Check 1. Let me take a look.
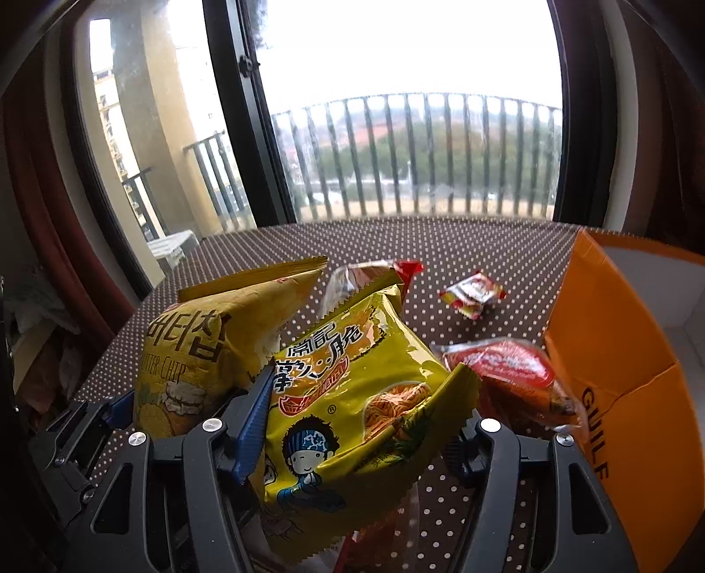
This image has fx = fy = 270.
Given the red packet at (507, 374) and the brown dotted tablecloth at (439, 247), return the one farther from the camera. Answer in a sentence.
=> Out of the red packet at (507, 374) and the brown dotted tablecloth at (439, 247), the one further from the camera is the brown dotted tablecloth.
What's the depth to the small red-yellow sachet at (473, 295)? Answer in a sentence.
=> The small red-yellow sachet at (473, 295) appears at a camera distance of 250 mm.
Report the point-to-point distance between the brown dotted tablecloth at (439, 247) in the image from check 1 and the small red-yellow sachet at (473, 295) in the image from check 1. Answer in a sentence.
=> A straight line from the brown dotted tablecloth at (439, 247) in the image from check 1 to the small red-yellow sachet at (473, 295) in the image from check 1 would be 137 mm long.
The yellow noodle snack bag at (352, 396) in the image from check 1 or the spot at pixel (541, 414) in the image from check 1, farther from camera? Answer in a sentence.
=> When the yellow noodle snack bag at (352, 396) in the image from check 1 and the spot at pixel (541, 414) in the image from check 1 are compared by camera distance, the farther is the spot at pixel (541, 414) in the image from check 1.
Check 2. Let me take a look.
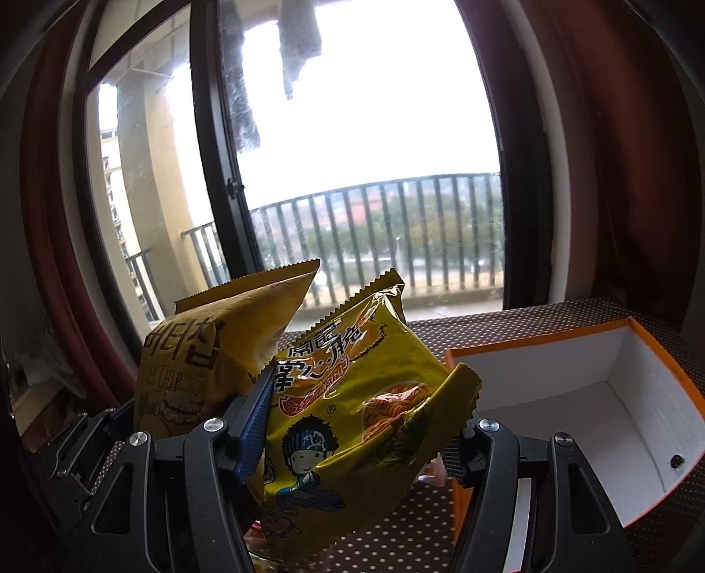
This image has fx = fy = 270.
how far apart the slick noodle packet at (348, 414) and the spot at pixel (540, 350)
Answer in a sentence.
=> A straight line from the slick noodle packet at (348, 414) to the spot at pixel (540, 350) would be 282 mm long.
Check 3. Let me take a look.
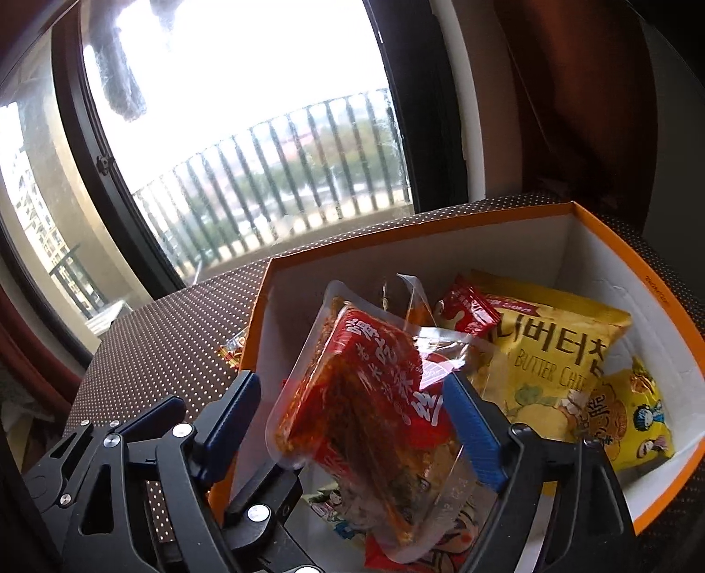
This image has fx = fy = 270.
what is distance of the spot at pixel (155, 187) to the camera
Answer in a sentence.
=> Relative to the camera, the spot at pixel (155, 187) sits at a depth of 518 mm.
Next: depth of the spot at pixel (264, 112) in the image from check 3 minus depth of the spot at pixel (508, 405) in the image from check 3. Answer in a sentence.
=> Along the optical axis, the spot at pixel (264, 112) in the image from check 3 is offset behind the spot at pixel (508, 405) in the image from check 3 by 349 mm.
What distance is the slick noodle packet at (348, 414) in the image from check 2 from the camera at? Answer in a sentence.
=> The slick noodle packet at (348, 414) in the image from check 2 is at a depth of 84 mm.
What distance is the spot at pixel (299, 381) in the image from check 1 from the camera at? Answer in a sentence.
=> The camera sees the spot at pixel (299, 381) in the image from check 1 at a depth of 99 mm.
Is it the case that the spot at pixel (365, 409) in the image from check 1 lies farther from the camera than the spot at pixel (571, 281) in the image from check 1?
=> nope
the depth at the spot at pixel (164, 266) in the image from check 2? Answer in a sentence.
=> The spot at pixel (164, 266) in the image from check 2 appears at a camera distance of 2045 mm.
